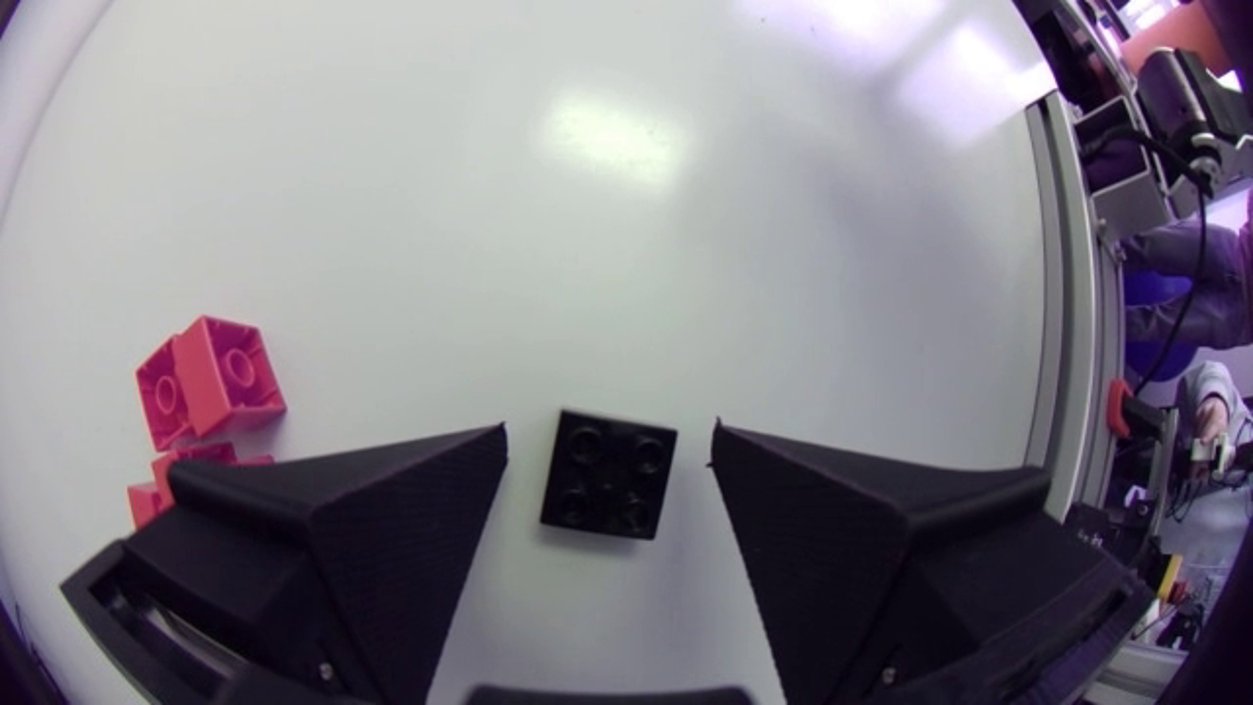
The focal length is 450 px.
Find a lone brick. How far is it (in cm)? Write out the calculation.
Pixel: (609, 474)
Edge pixels: (551, 466), (665, 487)
Apparent span = √((665 − 551)² + (487 − 466)²) = 116 px
Real span ≈ 3.0 cm
Depth = focal length × real span ÷ apparent span = 450 × 3.0 ÷ 116 = 11.6 cm
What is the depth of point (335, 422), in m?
0.12
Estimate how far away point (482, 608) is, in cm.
11.7
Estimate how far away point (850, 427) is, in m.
0.14
